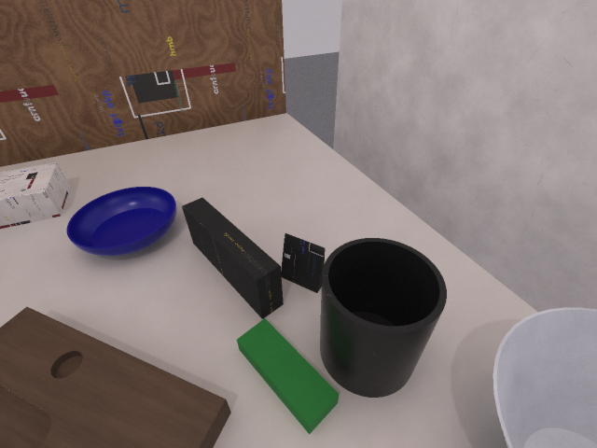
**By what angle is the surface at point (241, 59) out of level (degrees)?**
90 deg.

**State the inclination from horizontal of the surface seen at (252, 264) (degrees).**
0 deg.

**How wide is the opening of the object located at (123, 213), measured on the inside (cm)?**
10.7 centimeters.

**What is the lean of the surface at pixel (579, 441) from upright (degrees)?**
89 deg.

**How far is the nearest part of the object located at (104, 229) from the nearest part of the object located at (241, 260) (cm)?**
2.2 centimeters.

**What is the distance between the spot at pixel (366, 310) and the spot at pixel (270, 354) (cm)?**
9.3 centimeters.

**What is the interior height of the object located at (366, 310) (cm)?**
8.3 centimeters.

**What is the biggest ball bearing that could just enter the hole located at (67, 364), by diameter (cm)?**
2.0 centimeters.

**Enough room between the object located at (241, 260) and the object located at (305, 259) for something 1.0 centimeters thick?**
Yes.

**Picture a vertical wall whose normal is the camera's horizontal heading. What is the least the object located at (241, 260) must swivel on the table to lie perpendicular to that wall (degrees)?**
40 deg.

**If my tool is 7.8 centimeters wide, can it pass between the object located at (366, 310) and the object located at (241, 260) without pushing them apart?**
No.

